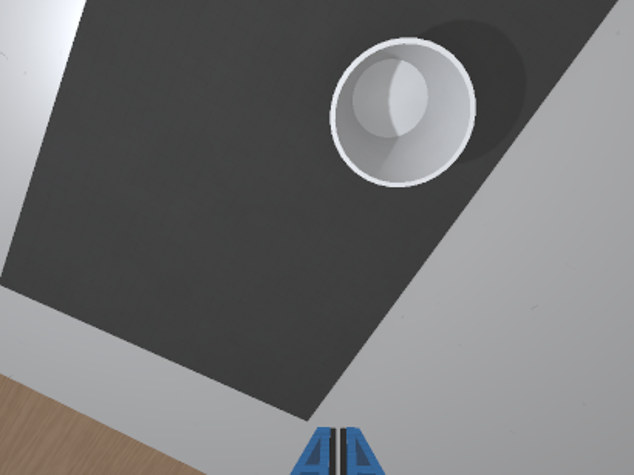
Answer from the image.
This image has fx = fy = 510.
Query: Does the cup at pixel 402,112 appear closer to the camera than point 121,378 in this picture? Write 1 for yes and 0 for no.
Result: 1
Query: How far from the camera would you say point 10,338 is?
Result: 47.4 centimetres
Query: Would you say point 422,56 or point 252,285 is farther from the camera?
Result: point 252,285
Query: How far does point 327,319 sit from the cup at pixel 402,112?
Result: 19.0 centimetres
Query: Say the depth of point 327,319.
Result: 45.3 centimetres
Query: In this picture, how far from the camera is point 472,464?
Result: 52.1 centimetres
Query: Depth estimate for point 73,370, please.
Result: 48.7 centimetres
